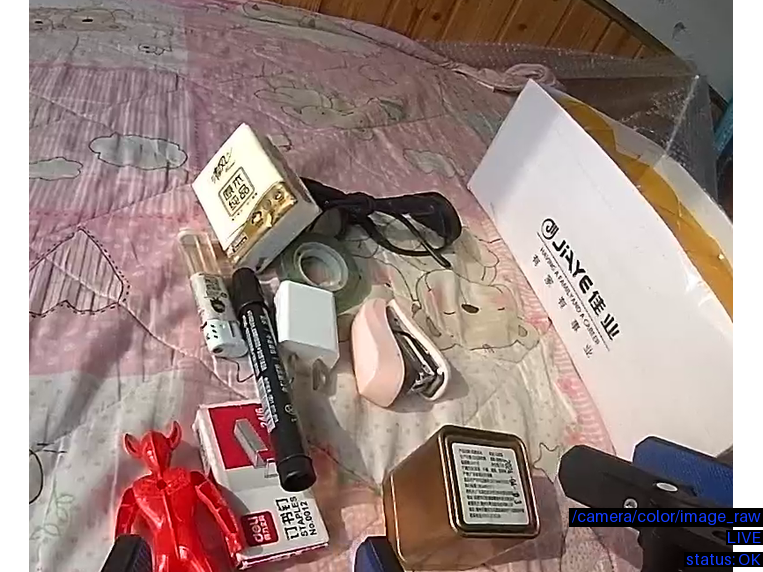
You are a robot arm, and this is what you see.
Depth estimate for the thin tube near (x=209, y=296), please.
0.258 m
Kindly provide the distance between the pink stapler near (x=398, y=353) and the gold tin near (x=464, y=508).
0.093 m
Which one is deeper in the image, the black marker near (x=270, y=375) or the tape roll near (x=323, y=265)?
the tape roll
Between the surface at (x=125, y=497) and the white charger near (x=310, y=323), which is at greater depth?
the white charger near (x=310, y=323)
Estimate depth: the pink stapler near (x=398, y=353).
0.267 m
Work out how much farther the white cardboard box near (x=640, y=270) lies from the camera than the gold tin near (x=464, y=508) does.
0.133 m
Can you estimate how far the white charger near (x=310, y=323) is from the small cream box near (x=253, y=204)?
0.074 m
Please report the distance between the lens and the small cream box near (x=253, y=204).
0.284 m
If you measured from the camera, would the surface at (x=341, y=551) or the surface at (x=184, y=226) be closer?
the surface at (x=341, y=551)
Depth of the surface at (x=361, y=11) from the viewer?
0.695 m
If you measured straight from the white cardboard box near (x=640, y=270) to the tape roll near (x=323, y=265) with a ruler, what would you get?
0.202 m
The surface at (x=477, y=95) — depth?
0.731 m
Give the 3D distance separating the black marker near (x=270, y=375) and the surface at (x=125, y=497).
0.079 m
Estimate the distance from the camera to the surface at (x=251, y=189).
0.287 m
